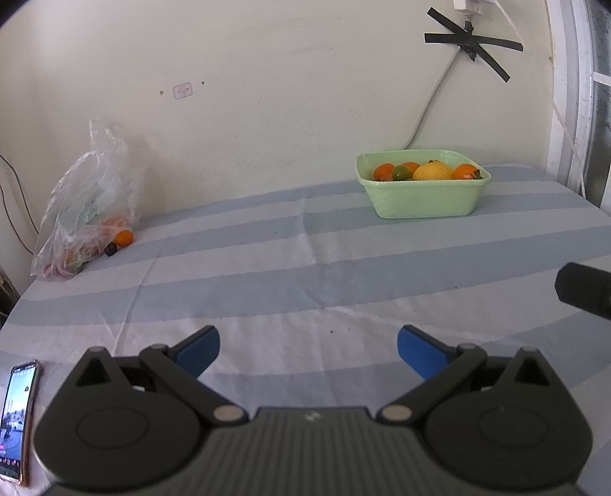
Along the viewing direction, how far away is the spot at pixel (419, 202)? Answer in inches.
12.3
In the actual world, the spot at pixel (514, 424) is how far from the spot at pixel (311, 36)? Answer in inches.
19.2
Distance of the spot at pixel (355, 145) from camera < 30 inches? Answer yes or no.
yes
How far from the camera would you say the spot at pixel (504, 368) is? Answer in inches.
3.0
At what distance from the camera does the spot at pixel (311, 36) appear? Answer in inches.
13.3
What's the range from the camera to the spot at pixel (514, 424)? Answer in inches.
1.8
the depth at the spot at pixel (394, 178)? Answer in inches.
13.7
